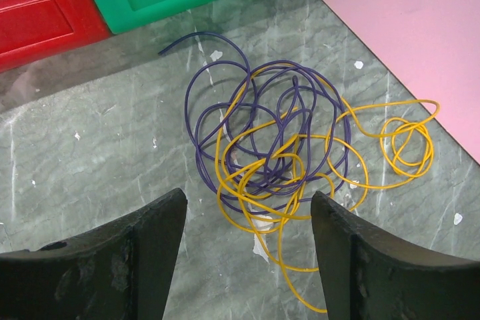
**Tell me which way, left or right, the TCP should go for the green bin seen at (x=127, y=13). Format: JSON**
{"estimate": "left"}

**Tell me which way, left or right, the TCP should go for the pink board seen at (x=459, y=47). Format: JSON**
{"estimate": "right"}

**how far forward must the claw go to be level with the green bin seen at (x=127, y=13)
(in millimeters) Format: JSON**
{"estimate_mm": 79}

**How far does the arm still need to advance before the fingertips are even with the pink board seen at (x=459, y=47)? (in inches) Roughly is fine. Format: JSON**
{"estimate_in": 6}

